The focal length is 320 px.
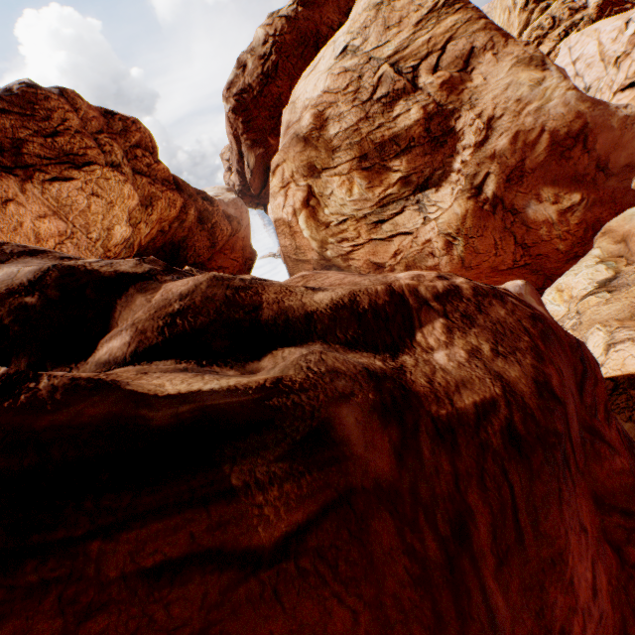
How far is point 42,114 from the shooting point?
72.5 ft

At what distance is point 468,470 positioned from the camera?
13.8 ft

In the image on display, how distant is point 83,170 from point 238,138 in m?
27.1

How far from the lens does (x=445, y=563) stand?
11.5ft

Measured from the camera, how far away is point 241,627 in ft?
7.21

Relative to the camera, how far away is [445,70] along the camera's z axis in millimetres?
22875

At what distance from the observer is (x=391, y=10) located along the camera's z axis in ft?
82.4

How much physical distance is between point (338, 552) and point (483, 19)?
3299 cm

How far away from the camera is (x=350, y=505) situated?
10.6 feet

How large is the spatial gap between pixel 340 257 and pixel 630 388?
63.2 ft

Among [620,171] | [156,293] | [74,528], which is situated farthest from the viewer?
[620,171]

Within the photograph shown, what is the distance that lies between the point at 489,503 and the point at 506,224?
72.8 ft

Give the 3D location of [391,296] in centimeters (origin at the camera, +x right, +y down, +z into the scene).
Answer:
(143, -41, 615)

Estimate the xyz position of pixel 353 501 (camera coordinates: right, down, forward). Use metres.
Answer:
(0.38, 1.91, 3.29)

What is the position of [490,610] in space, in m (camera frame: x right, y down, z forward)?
(1.94, 3.28, 3.55)

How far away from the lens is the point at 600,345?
39.6 feet

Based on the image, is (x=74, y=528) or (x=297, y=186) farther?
(x=297, y=186)

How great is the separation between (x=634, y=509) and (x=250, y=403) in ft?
24.4

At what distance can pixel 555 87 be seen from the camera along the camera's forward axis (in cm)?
1947

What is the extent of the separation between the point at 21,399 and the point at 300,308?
382 centimetres

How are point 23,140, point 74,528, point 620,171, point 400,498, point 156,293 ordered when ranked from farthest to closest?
point 23,140
point 620,171
point 156,293
point 400,498
point 74,528

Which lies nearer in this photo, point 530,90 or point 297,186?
point 530,90

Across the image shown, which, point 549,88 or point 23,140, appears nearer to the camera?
point 549,88
